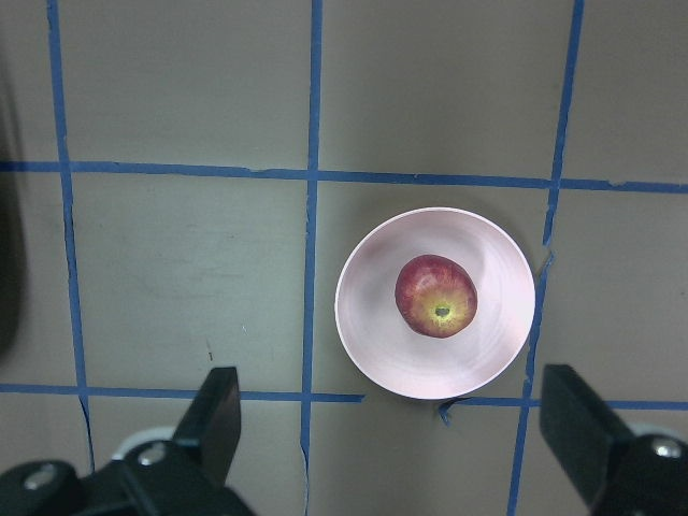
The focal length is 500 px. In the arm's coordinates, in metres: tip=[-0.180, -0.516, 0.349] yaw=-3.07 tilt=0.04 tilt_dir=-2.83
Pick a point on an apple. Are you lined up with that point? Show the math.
Apple: at (435, 296)
Going straight down, the gripper lands at: (358, 227)
Gap right in the image: about 0.064 m
Gap up in the image: about -0.051 m
Image right, in the arm's axes = (cos(yaw), sin(yaw)) = (cos(-3.07), sin(-3.07)) = (-0.997, -0.072)
Image up, in the arm's axes = (-sin(yaw), cos(yaw)) = (0.072, -0.997)
Move = gap right * image right + gap up * image up = 0.064 * (-0.997, -0.072) + (-0.051) * (0.072, -0.997) = (-0.067, 0.046) m
New position = tip + move = (-0.180, -0.516) + (-0.067, 0.046) = (-0.247, -0.470) m
Distance to move = sqrt((-0.067)^2 + 0.046^2) = 0.081 m
Lined up (within 0.02 m)? 0.081 >= 0.02, so no
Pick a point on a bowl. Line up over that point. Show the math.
Bowl: at (416, 366)
Going straight down, the gripper lands at: (358, 227)
Gap right in the image: about 0.057 m
Gap up in the image: about -0.144 m
Image right, in the arm's axes = (cos(yaw), sin(yaw)) = (cos(-3.07), sin(-3.07)) = (-0.997, -0.072)
Image up, in the arm's axes = (-sin(yaw), cos(yaw)) = (0.072, -0.997)
Move = gap right * image right + gap up * image up = 0.057 * (-0.997, -0.072) + (-0.144) * (0.072, -0.997) = (-0.067, 0.139) m
New position = tip + move = (-0.180, -0.516) + (-0.067, 0.139) = (-0.247, -0.377) m
Distance to move = sqrt((-0.067)^2 + 0.139^2) = 0.154 m
Lined up to begin with (within 0.02 m)? 0.154 >= 0.02, so no
